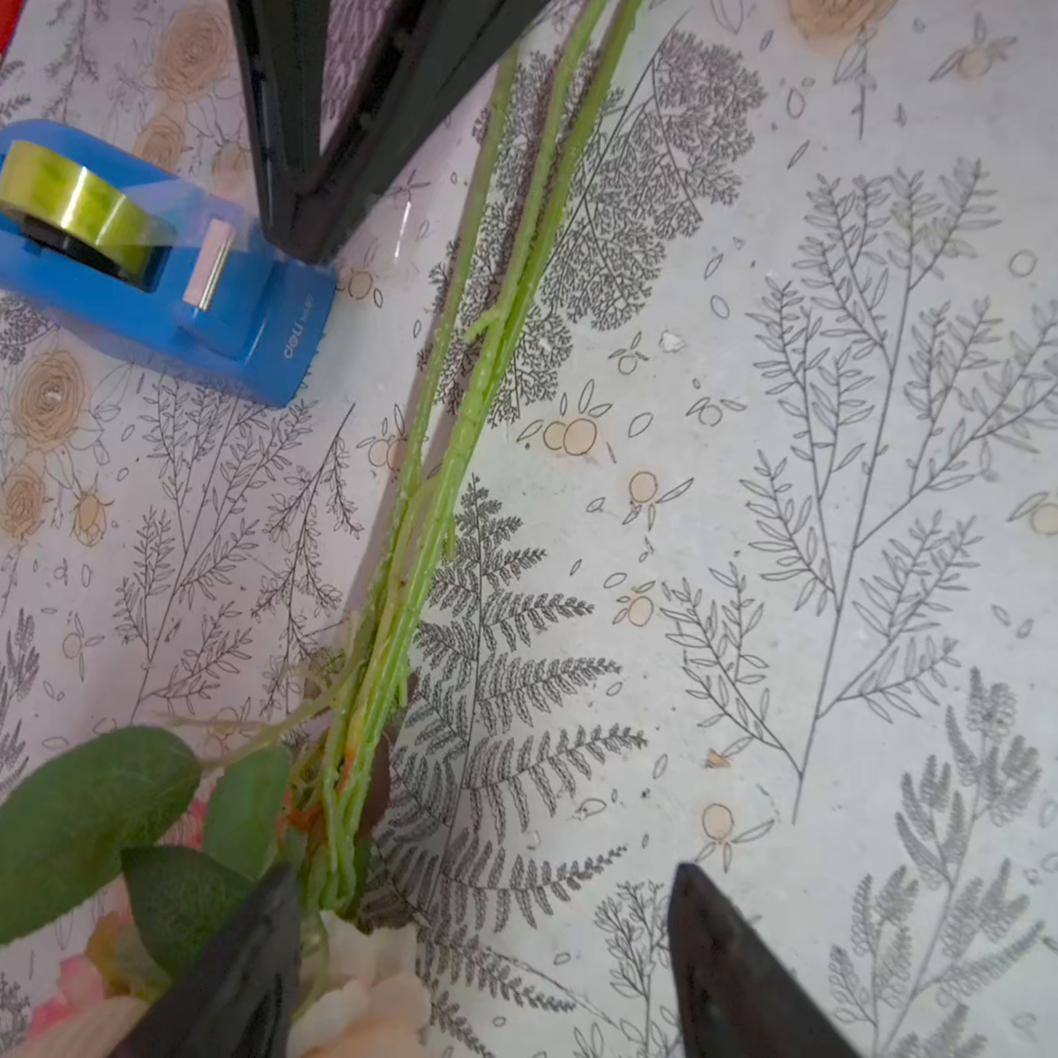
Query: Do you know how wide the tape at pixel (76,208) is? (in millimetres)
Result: A grasp on the tape at pixel (76,208) requires a jaw opening of about 25 millimetres.
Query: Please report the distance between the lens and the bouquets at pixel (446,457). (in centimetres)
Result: From where the picture was taken, the bouquets at pixel (446,457) is about 17.1 centimetres away.
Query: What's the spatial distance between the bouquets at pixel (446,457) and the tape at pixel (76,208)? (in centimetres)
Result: Taking depth into account, the bouquets at pixel (446,457) and the tape at pixel (76,208) are 13.0 centimetres apart.
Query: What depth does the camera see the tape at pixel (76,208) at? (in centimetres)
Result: In this image, the depth of the tape at pixel (76,208) is roughly 17.5 centimetres.
